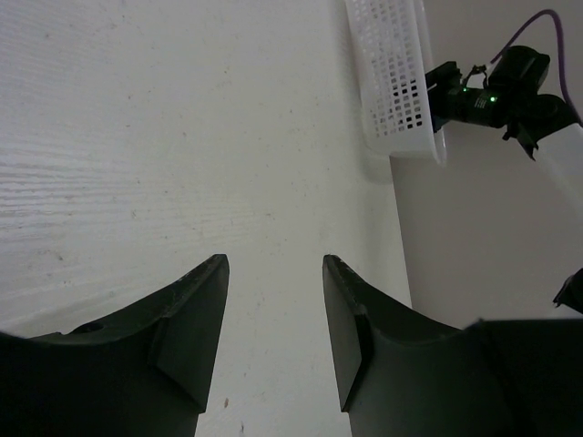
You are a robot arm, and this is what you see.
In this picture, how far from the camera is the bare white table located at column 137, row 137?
7.7 in

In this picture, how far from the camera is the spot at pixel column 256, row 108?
12.0 in

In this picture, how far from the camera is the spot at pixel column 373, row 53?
21.5 in

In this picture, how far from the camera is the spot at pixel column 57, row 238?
6.1 in

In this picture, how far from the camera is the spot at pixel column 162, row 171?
8.2 in

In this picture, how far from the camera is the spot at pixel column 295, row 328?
12.6 in

